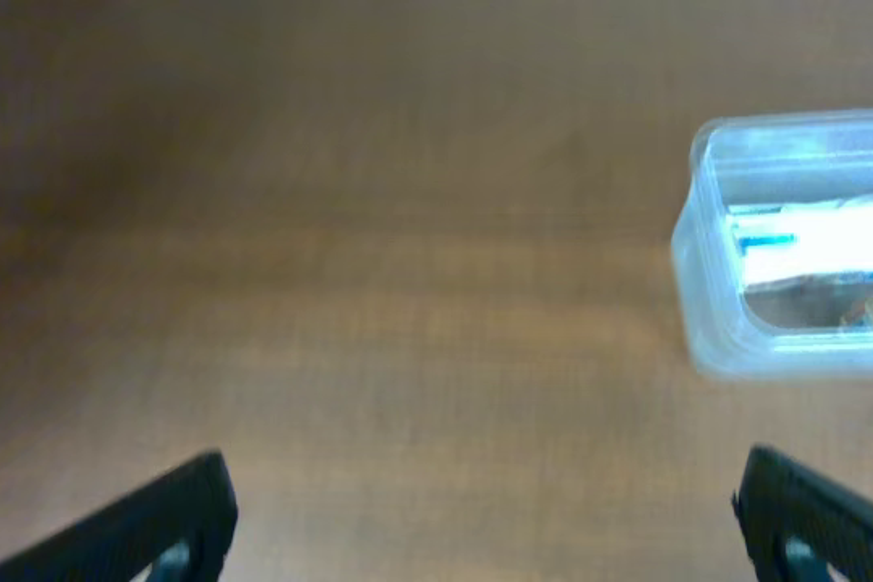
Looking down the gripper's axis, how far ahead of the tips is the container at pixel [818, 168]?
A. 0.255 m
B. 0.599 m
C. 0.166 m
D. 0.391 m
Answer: A. 0.255 m
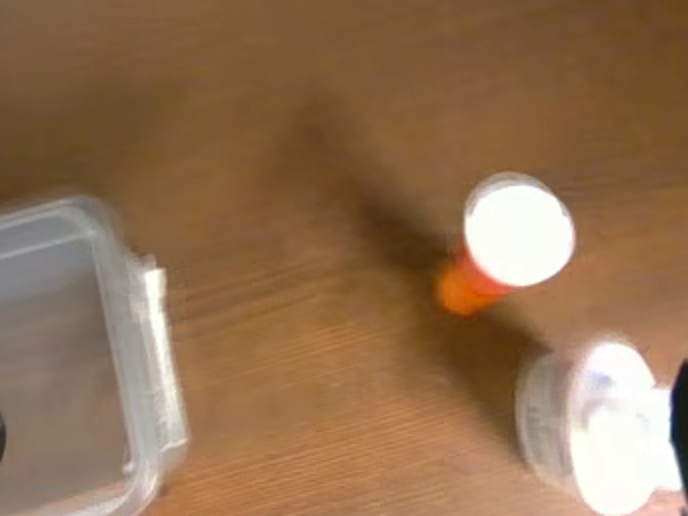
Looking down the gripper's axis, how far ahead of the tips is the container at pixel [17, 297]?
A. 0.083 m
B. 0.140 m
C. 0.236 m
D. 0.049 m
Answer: C. 0.236 m
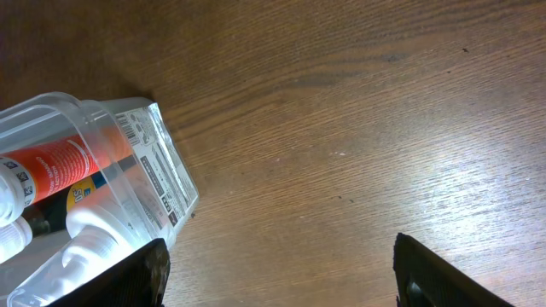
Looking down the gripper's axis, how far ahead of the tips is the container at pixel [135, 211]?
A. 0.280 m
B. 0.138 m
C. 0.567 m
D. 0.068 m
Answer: D. 0.068 m
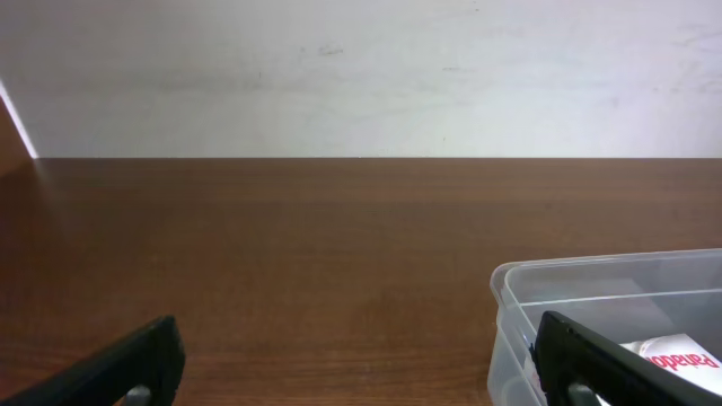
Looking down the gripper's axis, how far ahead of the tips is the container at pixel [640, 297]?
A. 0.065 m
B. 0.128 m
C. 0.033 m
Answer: B. 0.128 m
